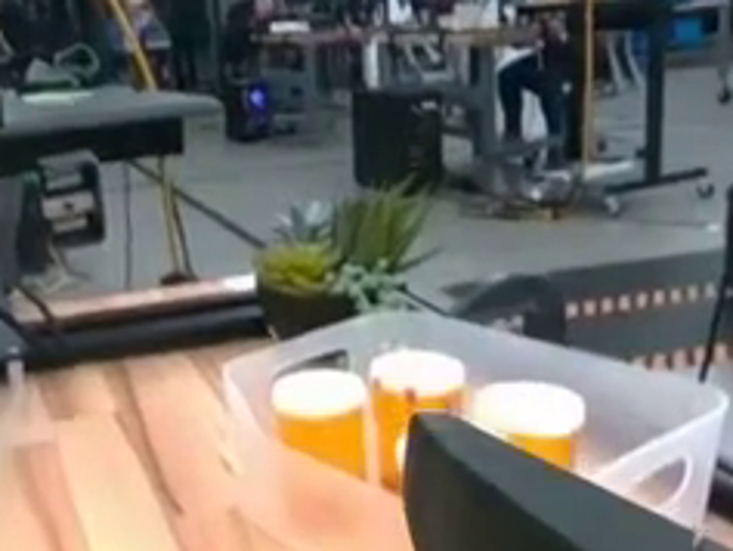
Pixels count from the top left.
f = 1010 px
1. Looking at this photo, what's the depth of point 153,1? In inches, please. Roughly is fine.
192in
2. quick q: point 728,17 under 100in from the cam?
No
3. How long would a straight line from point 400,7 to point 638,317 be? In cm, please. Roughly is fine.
240cm
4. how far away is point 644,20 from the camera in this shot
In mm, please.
4234mm
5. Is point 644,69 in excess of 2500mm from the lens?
Yes
